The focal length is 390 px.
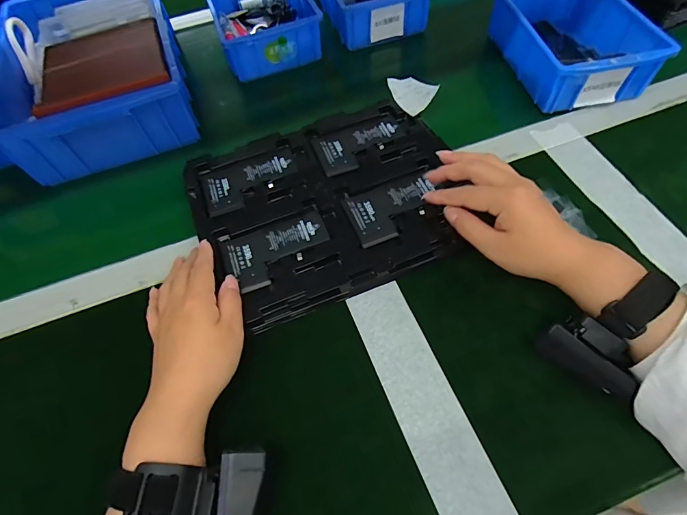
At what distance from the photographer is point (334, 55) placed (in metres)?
0.574

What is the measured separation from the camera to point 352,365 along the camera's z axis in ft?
1.073

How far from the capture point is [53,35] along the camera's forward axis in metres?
0.518

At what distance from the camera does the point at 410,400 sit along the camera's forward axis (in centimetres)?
31.2

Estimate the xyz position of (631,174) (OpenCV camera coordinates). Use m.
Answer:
(0.301, -0.087, 0.408)

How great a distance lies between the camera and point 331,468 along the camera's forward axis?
0.948 feet

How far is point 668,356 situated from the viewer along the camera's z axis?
263 mm

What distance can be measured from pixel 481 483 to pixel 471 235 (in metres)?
0.186

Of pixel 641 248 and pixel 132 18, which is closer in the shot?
pixel 641 248

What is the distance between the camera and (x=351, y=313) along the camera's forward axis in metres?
0.350

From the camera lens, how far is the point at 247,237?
383mm

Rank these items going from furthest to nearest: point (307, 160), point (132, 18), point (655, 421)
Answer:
point (132, 18)
point (307, 160)
point (655, 421)

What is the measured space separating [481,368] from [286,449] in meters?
0.167

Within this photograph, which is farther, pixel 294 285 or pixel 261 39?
pixel 261 39

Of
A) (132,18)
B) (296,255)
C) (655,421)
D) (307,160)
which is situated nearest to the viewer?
(655,421)

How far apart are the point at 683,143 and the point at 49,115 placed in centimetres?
68.7

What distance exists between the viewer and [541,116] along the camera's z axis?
48.4cm

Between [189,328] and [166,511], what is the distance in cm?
11.5

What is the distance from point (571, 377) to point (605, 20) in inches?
18.29

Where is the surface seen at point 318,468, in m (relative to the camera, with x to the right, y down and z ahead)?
(-0.019, 0.156, 0.287)

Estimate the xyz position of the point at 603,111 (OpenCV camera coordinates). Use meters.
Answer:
(0.311, -0.175, 0.467)

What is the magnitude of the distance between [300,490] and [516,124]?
1.579ft

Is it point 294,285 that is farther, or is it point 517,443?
point 294,285
